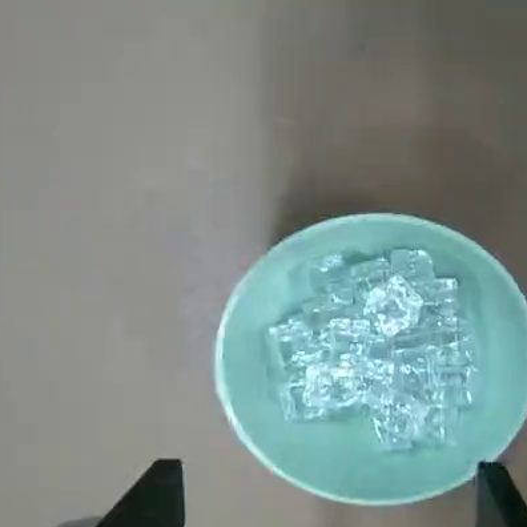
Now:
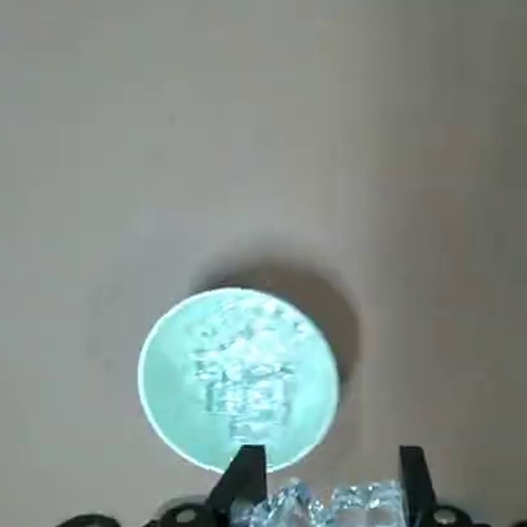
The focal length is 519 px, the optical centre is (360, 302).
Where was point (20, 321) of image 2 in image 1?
[28, 273]
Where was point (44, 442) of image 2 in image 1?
[81, 450]
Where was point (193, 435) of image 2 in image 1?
[312, 441]
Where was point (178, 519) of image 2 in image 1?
on the gripper
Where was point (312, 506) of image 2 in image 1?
moved
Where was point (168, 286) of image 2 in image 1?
[258, 209]
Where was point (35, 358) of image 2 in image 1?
[56, 330]
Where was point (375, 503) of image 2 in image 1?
moved
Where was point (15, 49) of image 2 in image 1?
out of view
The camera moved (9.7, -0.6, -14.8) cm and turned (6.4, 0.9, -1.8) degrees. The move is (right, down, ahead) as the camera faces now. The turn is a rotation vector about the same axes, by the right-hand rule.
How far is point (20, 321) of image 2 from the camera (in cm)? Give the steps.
Match in image 1: (28, 273)
Lens distortion: small
Corrected for the turn = (28, 273) rotated by (-6.4, -0.9, 1.8) degrees = (17, 320)
Disparity in x = 17 - 20 = -3 px, too small to triangulate
Estimated depth ≈ 40.3 cm
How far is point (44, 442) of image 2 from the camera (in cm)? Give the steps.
Match in image 1: (81, 450)
Lens distortion: small
Corrected for the turn = (81, 450) rotated by (-6.4, -0.9, 1.8) degrees = (54, 507)
Disparity in y = 507 - 442 = 65 px
Pixels from centre = 507 - 302 = 205 px
Depth = (focal length * move down - pixels from centre * move ahead) / disparity = (519 * (-0.6) - 205 * (-14.8)) / 65 = (-311.4 - (-3034)) / 65 = 2722.6 / 65 = 41.9 cm
